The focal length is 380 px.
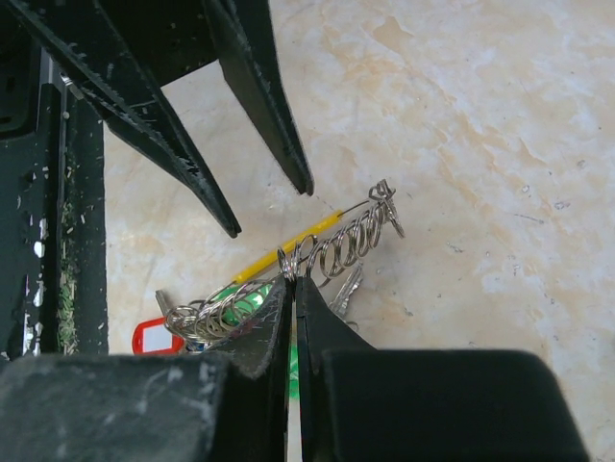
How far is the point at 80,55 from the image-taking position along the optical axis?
0.104m

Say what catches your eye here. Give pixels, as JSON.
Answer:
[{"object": "keyring", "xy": [346, 242]}]

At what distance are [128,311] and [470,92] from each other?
292 mm

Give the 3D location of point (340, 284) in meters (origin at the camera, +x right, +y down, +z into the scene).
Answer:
(0.021, 0.032, 0.240)

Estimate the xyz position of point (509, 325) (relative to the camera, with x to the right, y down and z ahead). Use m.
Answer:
(0.123, 0.056, 0.227)

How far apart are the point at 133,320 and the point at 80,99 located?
210mm

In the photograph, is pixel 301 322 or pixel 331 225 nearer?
pixel 301 322

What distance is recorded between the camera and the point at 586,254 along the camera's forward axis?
240 millimetres

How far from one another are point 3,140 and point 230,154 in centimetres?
17.9

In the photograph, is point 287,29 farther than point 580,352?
Yes

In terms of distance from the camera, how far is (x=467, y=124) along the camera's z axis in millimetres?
278

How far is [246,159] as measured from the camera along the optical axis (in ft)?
0.904

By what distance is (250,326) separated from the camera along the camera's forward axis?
0.308ft

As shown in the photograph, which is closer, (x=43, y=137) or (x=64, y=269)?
(x=64, y=269)

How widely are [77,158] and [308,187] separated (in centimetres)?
24.5

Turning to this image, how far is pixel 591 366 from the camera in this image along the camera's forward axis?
0.217 meters

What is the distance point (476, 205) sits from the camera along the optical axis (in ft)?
0.837

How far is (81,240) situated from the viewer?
276 mm
